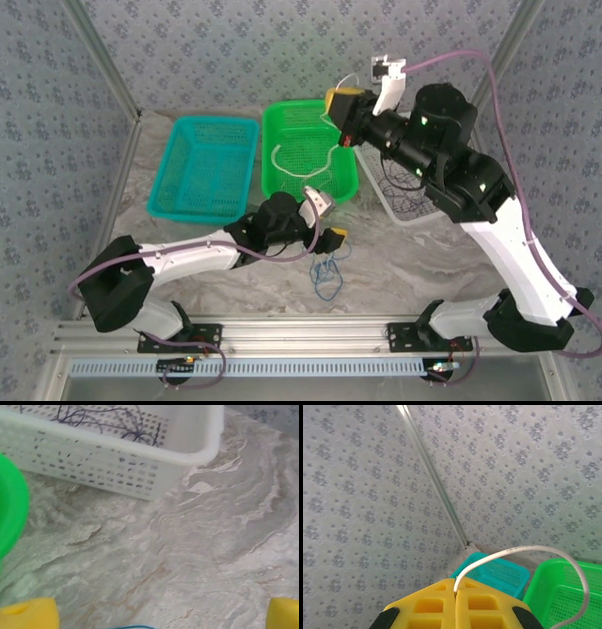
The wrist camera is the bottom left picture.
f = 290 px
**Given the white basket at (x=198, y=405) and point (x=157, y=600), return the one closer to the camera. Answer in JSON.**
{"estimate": "point (x=157, y=600)"}

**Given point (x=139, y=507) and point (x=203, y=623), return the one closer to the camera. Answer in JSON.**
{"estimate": "point (x=203, y=623)"}

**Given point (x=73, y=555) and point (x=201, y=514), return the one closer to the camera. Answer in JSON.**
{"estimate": "point (x=73, y=555)"}

